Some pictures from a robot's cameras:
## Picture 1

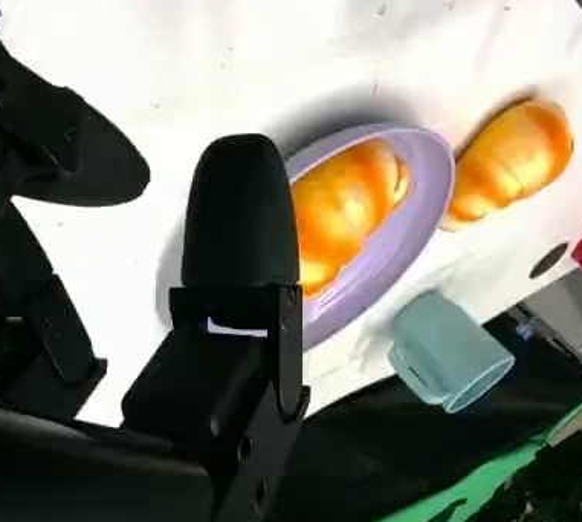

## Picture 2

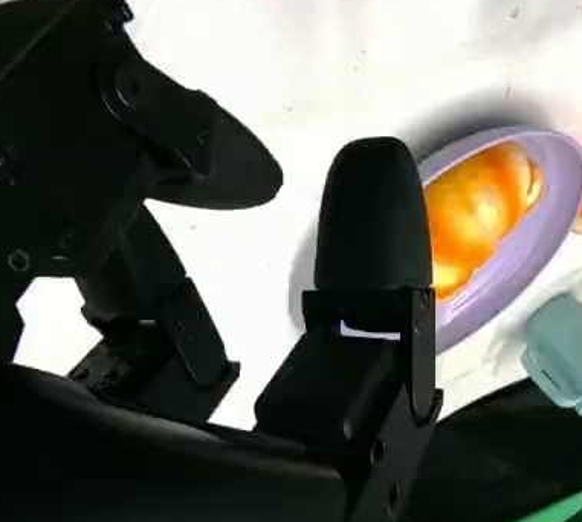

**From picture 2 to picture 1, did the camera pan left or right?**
right

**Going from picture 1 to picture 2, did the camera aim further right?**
no

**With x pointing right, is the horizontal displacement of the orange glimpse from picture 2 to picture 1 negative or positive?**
negative

